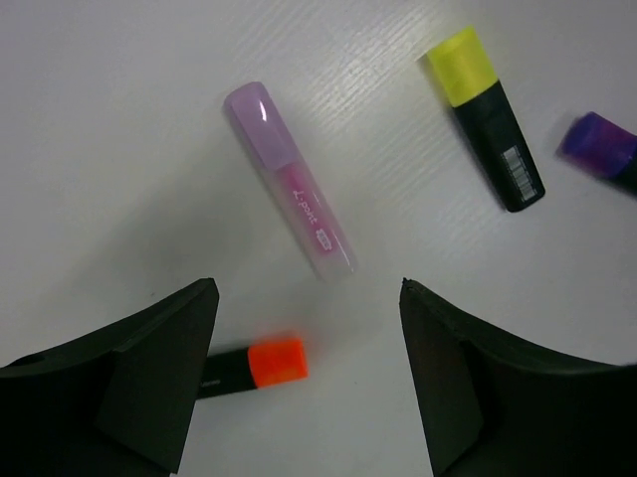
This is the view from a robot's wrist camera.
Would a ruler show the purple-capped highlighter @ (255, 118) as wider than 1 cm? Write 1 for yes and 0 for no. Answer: 1
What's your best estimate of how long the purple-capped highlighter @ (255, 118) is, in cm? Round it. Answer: 12 cm
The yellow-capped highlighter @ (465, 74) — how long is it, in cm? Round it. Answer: 10 cm
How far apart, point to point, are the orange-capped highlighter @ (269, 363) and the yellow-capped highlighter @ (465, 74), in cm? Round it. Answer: 19 cm
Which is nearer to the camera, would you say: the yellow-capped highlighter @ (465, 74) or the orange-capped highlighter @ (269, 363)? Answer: the yellow-capped highlighter
